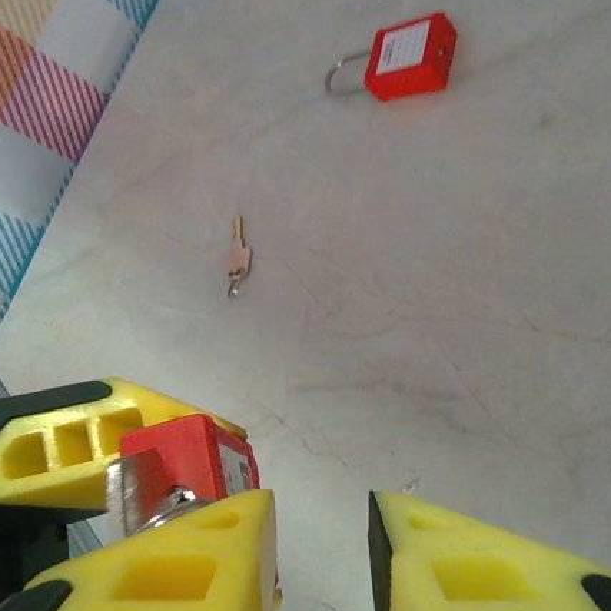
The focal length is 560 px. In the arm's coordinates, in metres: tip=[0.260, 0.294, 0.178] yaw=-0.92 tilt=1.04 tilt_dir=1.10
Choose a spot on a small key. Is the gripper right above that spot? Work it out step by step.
Small key: pixel (239, 255)
Going straight down, the gripper lands at: (577, 542)
Error right in the image ≈ -0.184 m
Error up in the image ≈ 0.188 m
Image right, in the arm's axes = (cos(yaw), sin(yaw)) = (cos(-0.92), sin(-0.92)) = (0.606, -0.796)
Image up, in the arm's axes = (-sin(yaw), cos(yaw)) = (0.796, 0.606)
Move = error right × image right + error up × image up = -0.184 × (0.606, -0.796) + 0.188 × (0.796, 0.606) = (0.038, 0.260) m
New position = tip + move = (0.260, 0.294) + (0.038, 0.260) = (0.298, 0.554) m
Length of the move = √(0.038² + 0.260²) = 0.263 m
Lined up (within 0.02 m)? 0.263 ≥ 0.02, so no
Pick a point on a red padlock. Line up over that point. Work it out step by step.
Red padlock: pixel (411, 56)
Going straight down, the gripper lands at: (577, 542)
Error right in the image ≈ -0.033 m
Error up in the image ≈ 0.252 m
Image right, in the arm's axes = (cos(yaw), sin(yaw)) = (cos(-0.92), sin(-0.92)) = (0.606, -0.796)
Image up, in the arm's axes = (-sin(yaw), cos(yaw)) = (0.796, 0.606)
Move = error right × image right + error up × image up = -0.033 × (0.606, -0.796) + 0.252 × (0.796, 0.606) = (0.181, 0.179) m
New position = tip + move = (0.260, 0.294) + (0.181, 0.179) = (0.441, 0.473) m
Length of the move = √(0.181² + 0.179²) = 0.255 m
Lined up before moving (within 0.02 m)? 0.255 ≥ 0.02, so no
